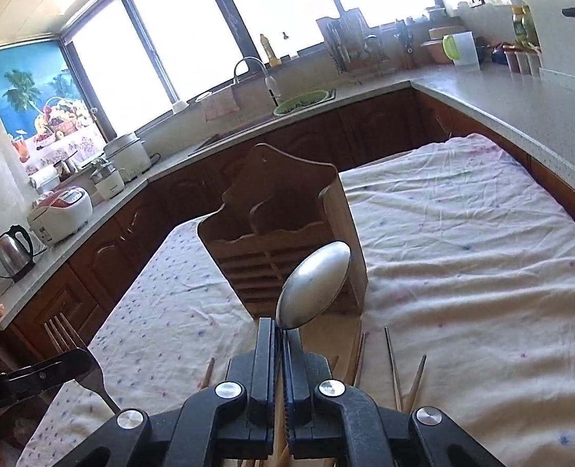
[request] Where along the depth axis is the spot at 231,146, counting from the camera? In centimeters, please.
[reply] 146.3 centimeters or so.
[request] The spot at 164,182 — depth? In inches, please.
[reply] It's about 63.5 inches away.
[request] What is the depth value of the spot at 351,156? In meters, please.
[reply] I'd say 1.410 meters.
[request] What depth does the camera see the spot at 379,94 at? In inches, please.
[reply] It's about 48.7 inches away.
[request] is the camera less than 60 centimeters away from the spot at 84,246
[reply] No
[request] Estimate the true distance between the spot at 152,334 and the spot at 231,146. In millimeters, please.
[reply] I'd say 1181 millimeters.
